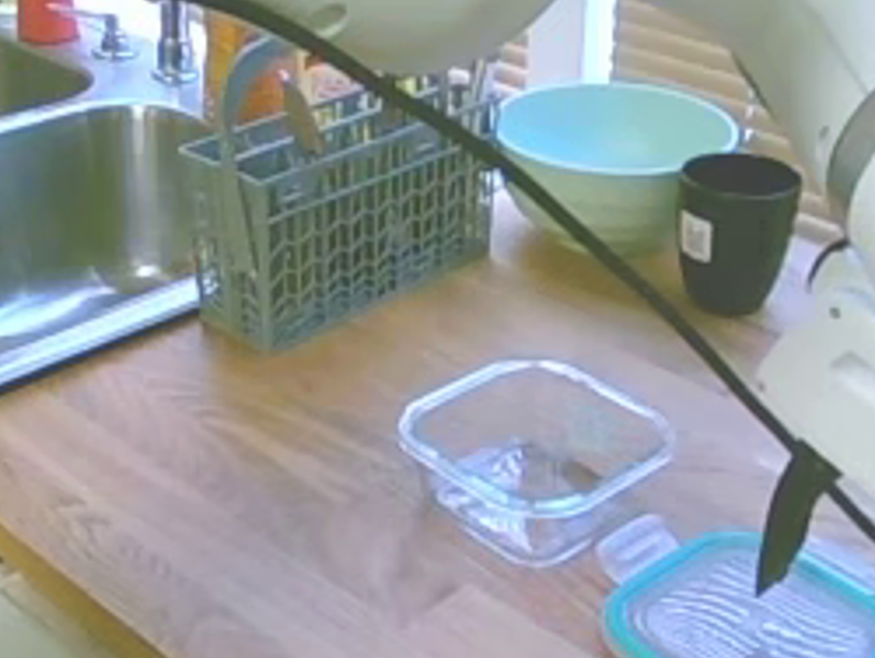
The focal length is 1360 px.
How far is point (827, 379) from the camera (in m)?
0.58
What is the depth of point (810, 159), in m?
0.46
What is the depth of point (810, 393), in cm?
58.7
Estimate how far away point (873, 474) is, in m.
0.58
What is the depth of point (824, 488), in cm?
60.6
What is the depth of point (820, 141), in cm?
44.8
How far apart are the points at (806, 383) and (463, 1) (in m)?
0.34
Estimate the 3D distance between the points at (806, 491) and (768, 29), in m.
0.23
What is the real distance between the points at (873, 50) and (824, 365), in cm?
18.0
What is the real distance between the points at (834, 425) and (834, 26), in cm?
19.7
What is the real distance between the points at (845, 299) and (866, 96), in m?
0.15
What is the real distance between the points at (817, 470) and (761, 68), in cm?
20.5
